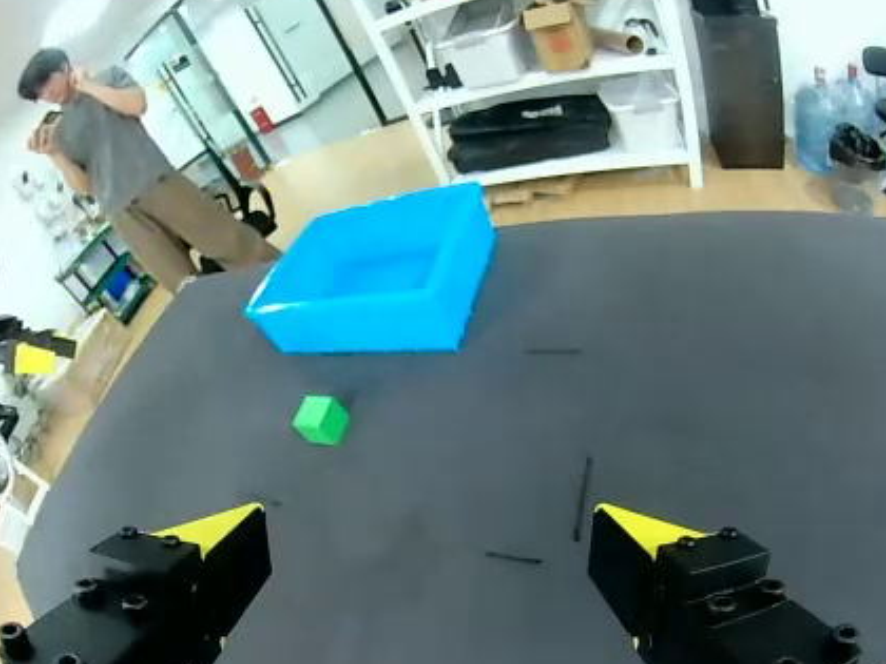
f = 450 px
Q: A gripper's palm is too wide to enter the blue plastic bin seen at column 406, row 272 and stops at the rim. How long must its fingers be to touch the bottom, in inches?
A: Approximately 2.7 inches
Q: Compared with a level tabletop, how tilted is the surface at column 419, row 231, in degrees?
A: Approximately 84 deg
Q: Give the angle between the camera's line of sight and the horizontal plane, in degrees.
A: Approximately 41 deg
